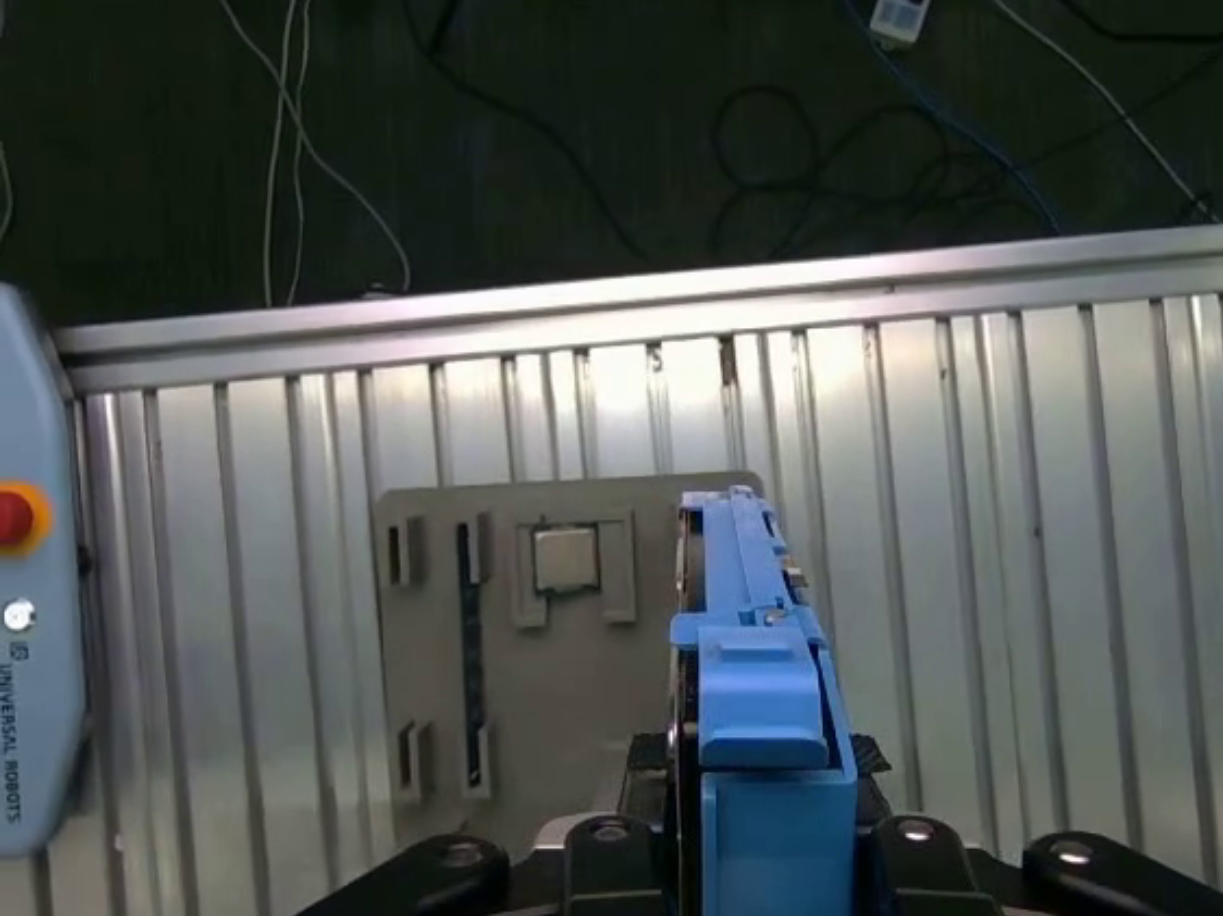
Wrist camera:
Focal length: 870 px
Input: please estimate depth for the disk
Give it in meters. Tell me briefly.
Output: It's 0.123 metres away.
Input: What's the actual width across the small square chip in meters? Tell me briefly.
Output: Around 0.033 metres, I'd say.
Input: So how far away from us is the grey fixture plate in this picture in meters? Tell me briefly.
Output: Estimated at 0.461 metres.
Input: Depth estimate for the small square chip, please. Give it in meters. Tell me briefly.
Output: The camera is 0.455 metres from the small square chip.
